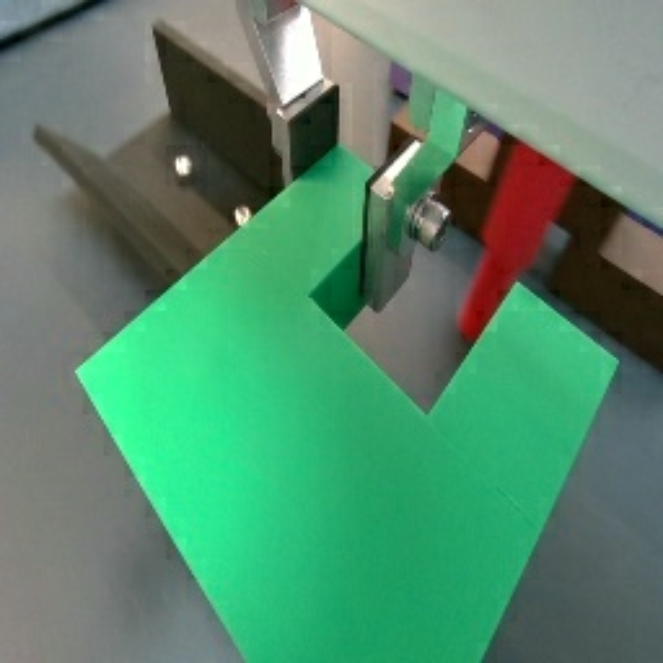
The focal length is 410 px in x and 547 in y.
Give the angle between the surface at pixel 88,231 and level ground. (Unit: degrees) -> 0
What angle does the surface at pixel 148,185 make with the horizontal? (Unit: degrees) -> 0
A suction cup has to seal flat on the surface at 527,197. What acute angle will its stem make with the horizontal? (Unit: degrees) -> 3
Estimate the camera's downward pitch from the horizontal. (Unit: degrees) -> 55
